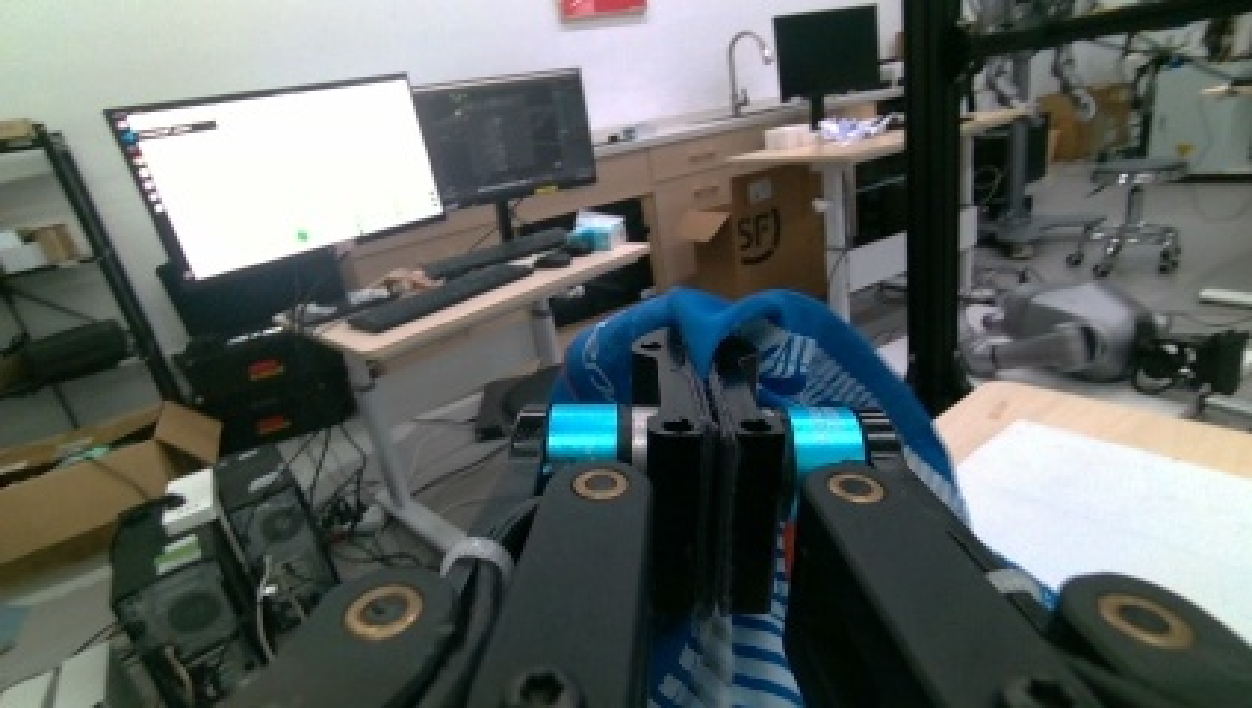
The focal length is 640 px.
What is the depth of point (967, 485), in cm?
54.3
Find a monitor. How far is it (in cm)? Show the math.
Pixel: (279, 172)
Endpoints: (142, 199), (420, 129)
Span in the image = sqrt((420 - 142)**2 + (199 - 129)**2) = 287 px
Actual span ~ 59.2 cm
Distance = focal length * actual span / span in the image = 640 * 59.2 / 287 = 132.0 cm
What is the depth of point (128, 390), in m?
2.44
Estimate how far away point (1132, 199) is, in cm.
268.6
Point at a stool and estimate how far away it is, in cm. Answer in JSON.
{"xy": [1153, 169], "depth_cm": 256.1}
